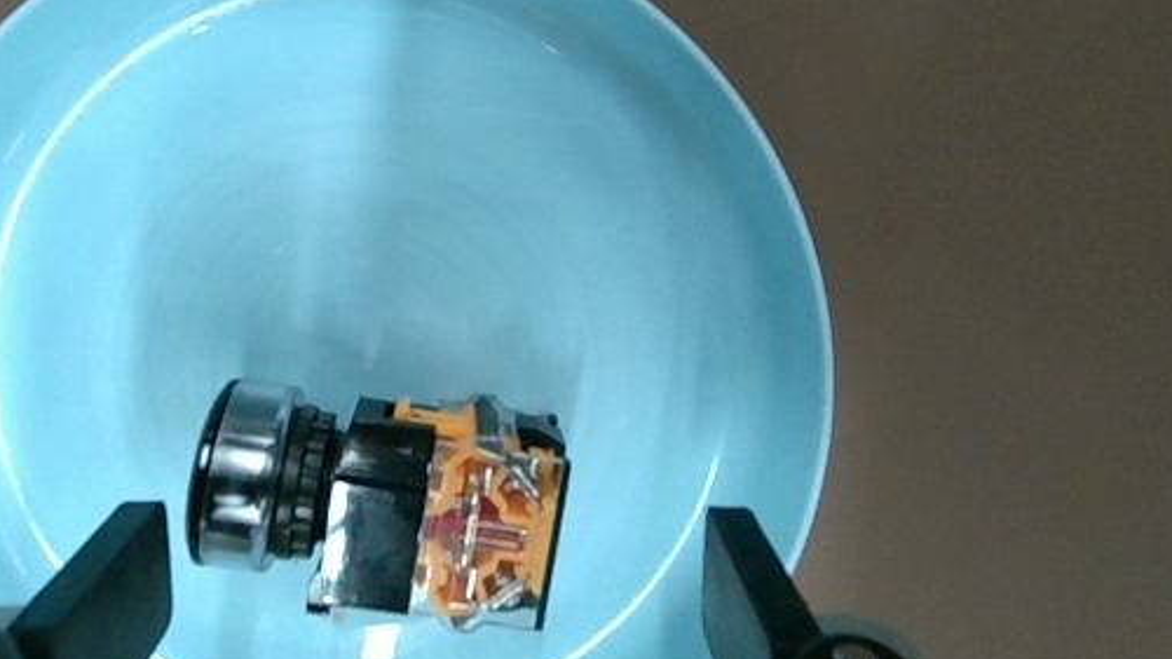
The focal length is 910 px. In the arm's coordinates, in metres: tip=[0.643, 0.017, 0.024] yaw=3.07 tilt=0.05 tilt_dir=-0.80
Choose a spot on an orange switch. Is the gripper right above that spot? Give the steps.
Orange switch: pixel (404, 512)
Going straight down, the gripper lands at: (435, 557)
Offset right in the image ≈ -0.005 m
Offset up in the image ≈ 0.011 m
Image right, in the arm's axes = (cos(yaw), sin(yaw)) = (cos(3.07), sin(3.07)) = (-0.997, 0.072)
Image up, in the arm's axes = (-sin(yaw), cos(yaw)) = (-0.072, -0.997)
Move = offset right * image right + offset up * image up = -0.005 * (-0.997, 0.072) + 0.011 * (-0.072, -0.997) = (0.004, -0.011) m
Goal = tip + move = (0.643, 0.017) + (0.004, -0.011) = (0.647, 0.006) m
Distance to move = sqrt(0.004^2 + (-0.011)^2) = 0.012 m
Lined up (within 0.02 m)? 0.012 < 0.02, so yes
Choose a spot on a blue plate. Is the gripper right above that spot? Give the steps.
Blue plate: pixel (87, 228)
Going straight down, the gripper lands at: (435, 557)
Offset right in the image ≈ -0.072 m
Offset up in the image ≈ 0.060 m
Image right, in the arm's axes = (cos(yaw), sin(yaw)) = (cos(3.07), sin(3.07)) = (-0.997, 0.072)
Image up, in the arm's axes = (-sin(yaw), cos(yaw)) = (-0.072, -0.997)
Move = offset right * image right + offset up * image up = -0.072 * (-0.997, 0.072) + 0.060 * (-0.072, -0.997) = (0.067, -0.065) m
Goal = tip + move = (0.643, 0.017) + (0.067, -0.065) = (0.710, -0.048) m
Distance to move = sqrt(0.067^2 + (-0.065)^2) = 0.093 m
Lined up (within 0.02 m)? 0.093 >= 0.02, so no
